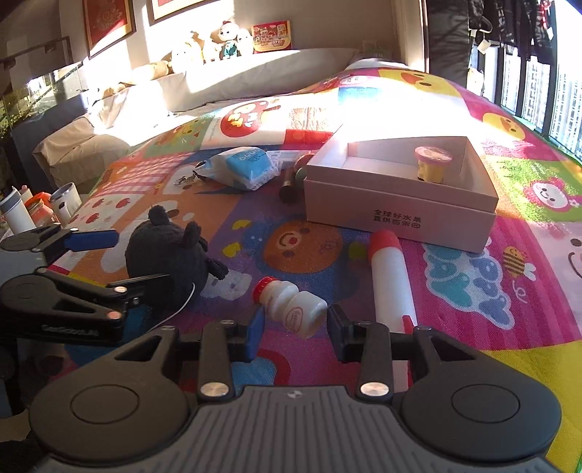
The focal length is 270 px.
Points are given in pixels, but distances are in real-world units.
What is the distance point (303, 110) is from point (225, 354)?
21.83 inches

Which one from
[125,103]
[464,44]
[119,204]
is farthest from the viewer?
[125,103]

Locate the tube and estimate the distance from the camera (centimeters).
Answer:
(391,280), 19.5 centimeters

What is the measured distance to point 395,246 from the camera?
22.6 cm

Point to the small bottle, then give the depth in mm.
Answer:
(291, 304), 132 mm

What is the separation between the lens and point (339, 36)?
1.272 m

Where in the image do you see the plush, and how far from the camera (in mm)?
(167, 255), 193 mm

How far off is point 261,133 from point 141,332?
45.9cm

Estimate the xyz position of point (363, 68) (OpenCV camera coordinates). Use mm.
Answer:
(210, -536, 681)

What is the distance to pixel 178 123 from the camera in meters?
1.189

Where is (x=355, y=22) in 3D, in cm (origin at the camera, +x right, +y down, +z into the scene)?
(36.5, -133.7, 119.4)

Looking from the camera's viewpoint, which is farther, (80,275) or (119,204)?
(119,204)

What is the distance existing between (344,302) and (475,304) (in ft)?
0.399

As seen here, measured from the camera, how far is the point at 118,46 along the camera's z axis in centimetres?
150.8

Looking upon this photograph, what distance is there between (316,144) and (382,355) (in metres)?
0.484

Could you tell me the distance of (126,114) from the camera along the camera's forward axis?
1686 millimetres

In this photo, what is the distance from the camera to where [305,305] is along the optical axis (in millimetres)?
129

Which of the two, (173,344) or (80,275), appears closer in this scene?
(173,344)

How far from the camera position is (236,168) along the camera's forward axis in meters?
0.351

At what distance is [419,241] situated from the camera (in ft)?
0.871
